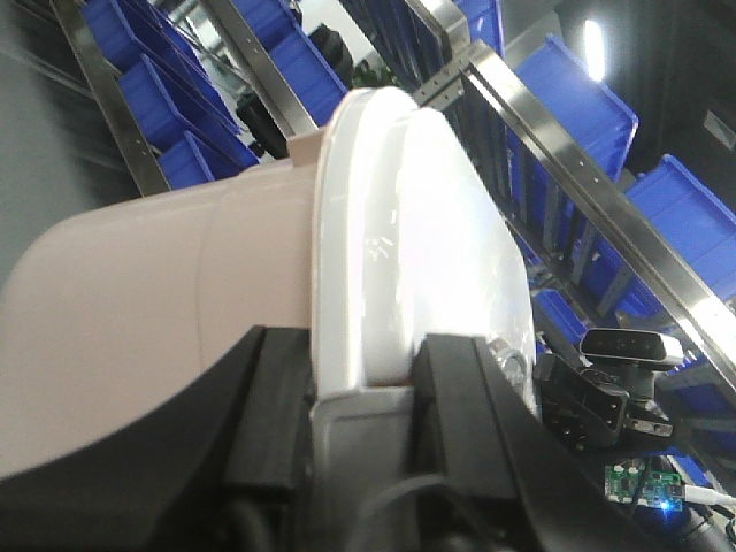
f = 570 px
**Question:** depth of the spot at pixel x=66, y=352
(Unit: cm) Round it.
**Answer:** 17 cm.

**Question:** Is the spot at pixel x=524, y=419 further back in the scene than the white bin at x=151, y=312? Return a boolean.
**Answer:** False

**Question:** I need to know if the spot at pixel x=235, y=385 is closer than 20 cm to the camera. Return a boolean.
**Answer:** True

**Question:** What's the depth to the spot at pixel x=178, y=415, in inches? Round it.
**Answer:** 3 in.

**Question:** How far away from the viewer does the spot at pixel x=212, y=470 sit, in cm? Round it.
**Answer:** 7 cm.

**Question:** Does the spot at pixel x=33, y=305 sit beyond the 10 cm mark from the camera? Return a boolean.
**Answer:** True

